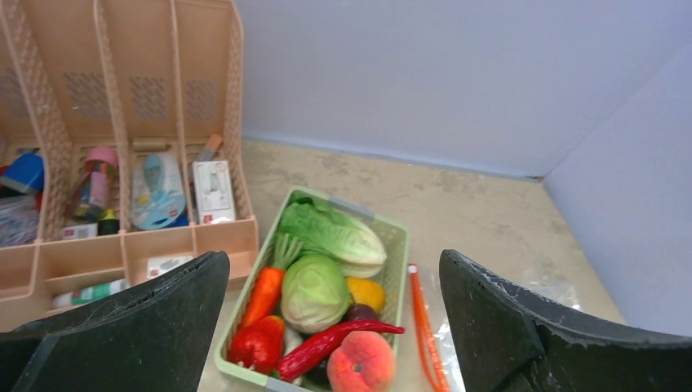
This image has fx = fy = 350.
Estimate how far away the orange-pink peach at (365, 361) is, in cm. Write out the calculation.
Actual size ≈ 7.5 cm
Opposite edges: (328, 361), (394, 361)
Size in pixels = 394 − 328 = 66 px
Depth = focal length × actual size ÷ size in pixels = 350 × 7.5 ÷ 66 = 39.8 cm
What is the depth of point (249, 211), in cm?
51.0
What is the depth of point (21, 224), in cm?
44.4
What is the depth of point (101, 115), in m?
0.554
